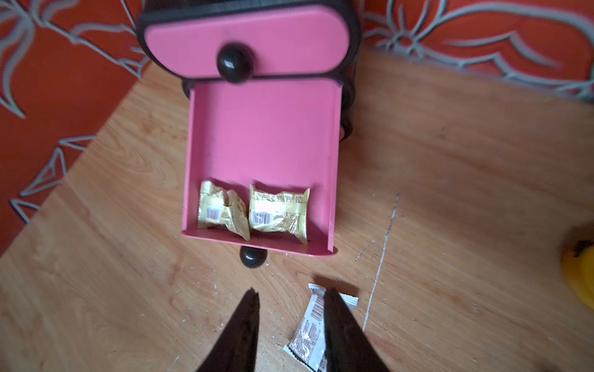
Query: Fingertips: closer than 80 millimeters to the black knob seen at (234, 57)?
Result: no
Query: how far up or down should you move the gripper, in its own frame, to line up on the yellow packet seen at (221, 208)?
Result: 44 millimeters down
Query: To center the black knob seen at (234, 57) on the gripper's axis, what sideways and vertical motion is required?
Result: 47 millimeters left, 96 millimeters up
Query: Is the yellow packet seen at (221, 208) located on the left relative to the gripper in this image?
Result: yes
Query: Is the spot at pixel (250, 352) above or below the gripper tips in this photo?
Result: below
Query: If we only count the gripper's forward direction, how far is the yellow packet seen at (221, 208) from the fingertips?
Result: 137 millimeters
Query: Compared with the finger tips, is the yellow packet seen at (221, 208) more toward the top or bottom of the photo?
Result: top
